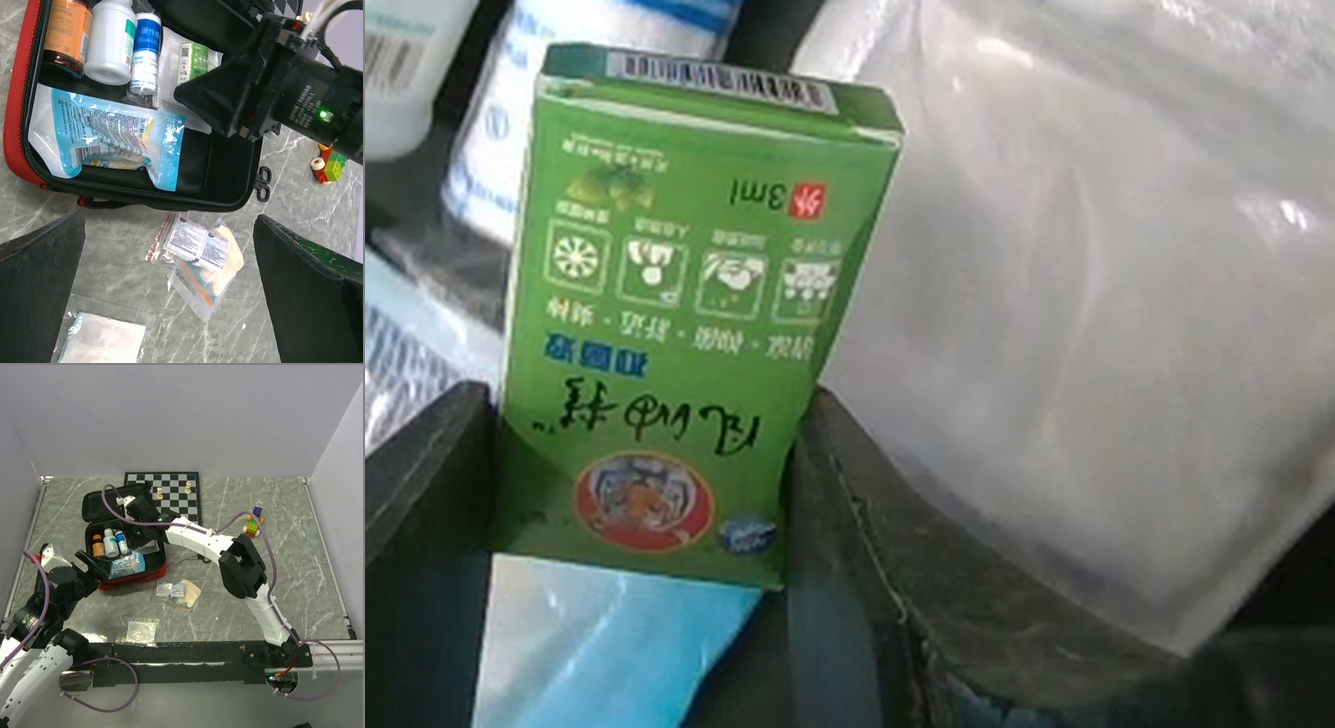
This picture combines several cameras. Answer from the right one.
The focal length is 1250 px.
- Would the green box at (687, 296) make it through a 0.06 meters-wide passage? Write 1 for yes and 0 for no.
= 1
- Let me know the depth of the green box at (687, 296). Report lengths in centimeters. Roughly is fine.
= 12
